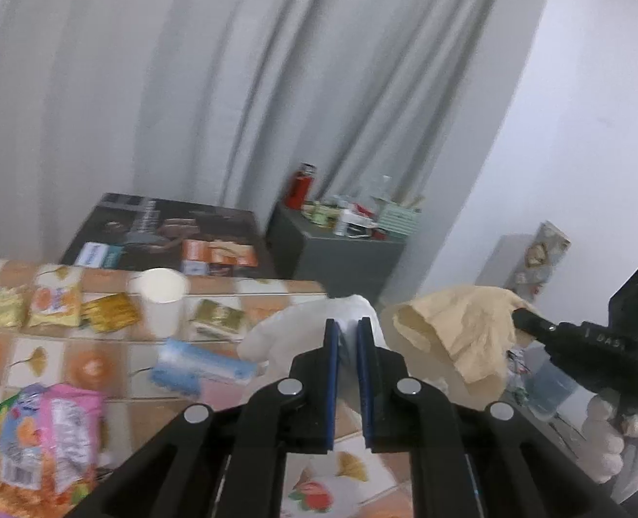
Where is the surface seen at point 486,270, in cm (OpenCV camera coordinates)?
(102.6, 7.5, 162.5)

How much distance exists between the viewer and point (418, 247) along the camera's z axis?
4.600 feet

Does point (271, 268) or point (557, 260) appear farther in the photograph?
point (557, 260)

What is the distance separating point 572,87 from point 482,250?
1.216 metres

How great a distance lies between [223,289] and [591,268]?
65.05 inches

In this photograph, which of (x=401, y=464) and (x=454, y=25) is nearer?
(x=401, y=464)

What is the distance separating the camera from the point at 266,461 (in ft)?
0.172

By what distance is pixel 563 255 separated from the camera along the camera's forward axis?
1115mm

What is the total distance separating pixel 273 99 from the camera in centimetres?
90.9

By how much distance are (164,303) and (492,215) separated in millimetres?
1521

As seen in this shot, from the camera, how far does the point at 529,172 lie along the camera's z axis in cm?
130.1

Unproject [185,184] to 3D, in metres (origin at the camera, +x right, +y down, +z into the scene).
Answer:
(-0.495, -0.270, 1.001)

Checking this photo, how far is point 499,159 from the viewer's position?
113.3cm

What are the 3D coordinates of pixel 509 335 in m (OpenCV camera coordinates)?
(0.168, 0.069, 0.220)

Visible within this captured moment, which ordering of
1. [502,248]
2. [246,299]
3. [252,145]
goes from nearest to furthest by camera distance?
[246,299]
[252,145]
[502,248]

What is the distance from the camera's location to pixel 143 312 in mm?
399

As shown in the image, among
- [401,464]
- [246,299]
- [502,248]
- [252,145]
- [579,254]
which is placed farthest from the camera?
[502,248]

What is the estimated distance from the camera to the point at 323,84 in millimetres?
990

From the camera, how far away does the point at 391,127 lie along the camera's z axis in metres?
1.262

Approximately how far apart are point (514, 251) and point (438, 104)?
3.137ft

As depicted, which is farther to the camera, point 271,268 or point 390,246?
point 390,246

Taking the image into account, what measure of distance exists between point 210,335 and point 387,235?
0.992m

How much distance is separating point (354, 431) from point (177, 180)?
987 millimetres
